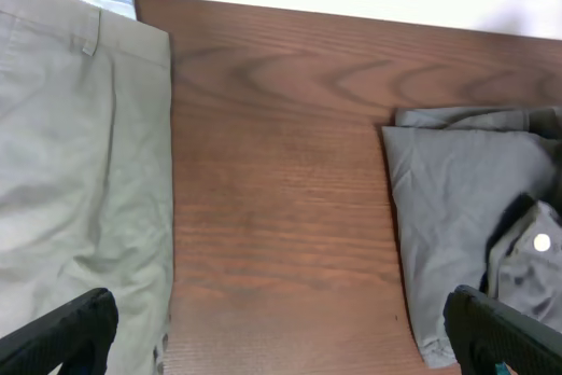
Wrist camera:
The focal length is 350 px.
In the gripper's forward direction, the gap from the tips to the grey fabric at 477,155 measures 0.322 m.
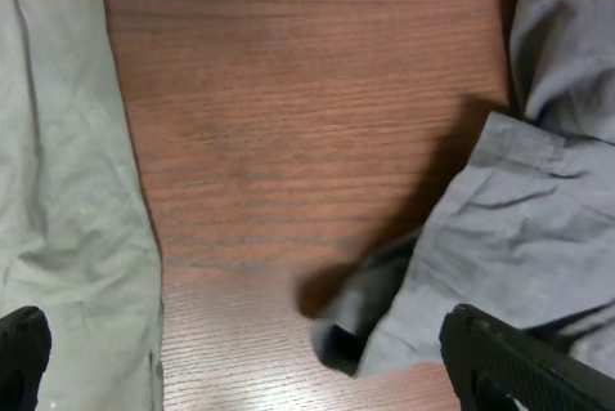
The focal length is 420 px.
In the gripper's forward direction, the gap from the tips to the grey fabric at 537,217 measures 0.188 m.
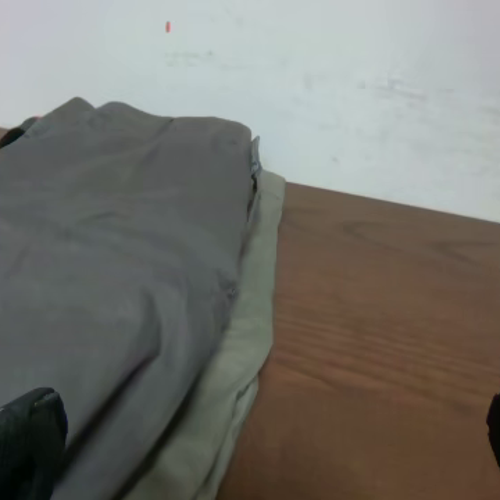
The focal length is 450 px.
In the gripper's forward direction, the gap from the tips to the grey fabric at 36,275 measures 0.146 m.
